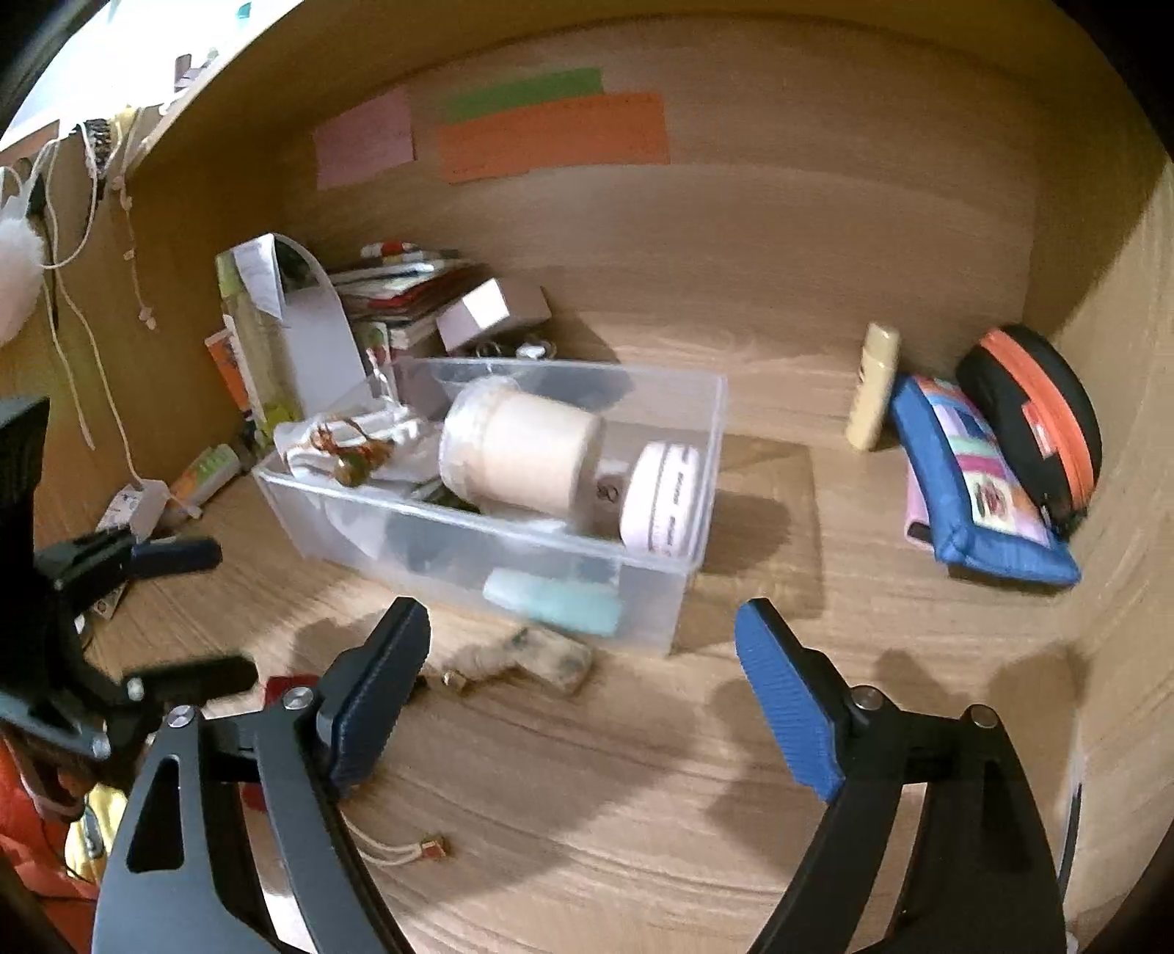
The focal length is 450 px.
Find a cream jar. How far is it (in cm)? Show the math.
Location: (525, 457)
Endpoints: (510, 509), (535, 394)
Size in the image = √((535 - 510)² + (509 - 394)²) = 118 px
Real size ≈ 5.8 cm
Depth = focal length · real size / size in the image = 450 · 5.8 / 118 = 22.1 cm
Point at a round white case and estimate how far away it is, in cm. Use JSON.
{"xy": [664, 500], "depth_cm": 20.6}
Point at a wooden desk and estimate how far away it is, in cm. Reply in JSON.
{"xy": [661, 807], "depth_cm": 14.4}
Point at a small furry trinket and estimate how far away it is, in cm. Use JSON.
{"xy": [529, 655], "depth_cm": 19.7}
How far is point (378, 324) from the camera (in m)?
0.330
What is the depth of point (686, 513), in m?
0.202
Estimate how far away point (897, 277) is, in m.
0.259
